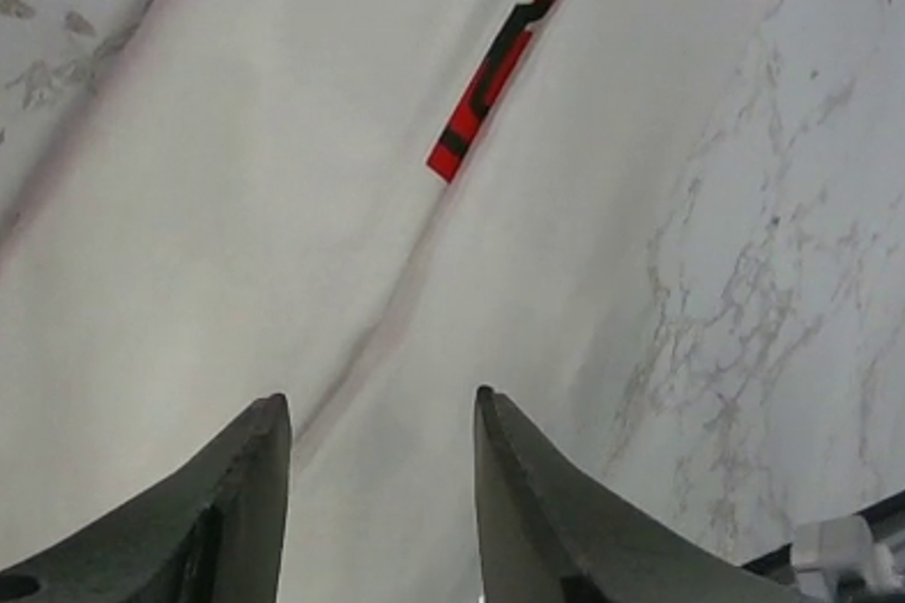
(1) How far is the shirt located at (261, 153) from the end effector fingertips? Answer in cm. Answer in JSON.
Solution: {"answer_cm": 17.4}
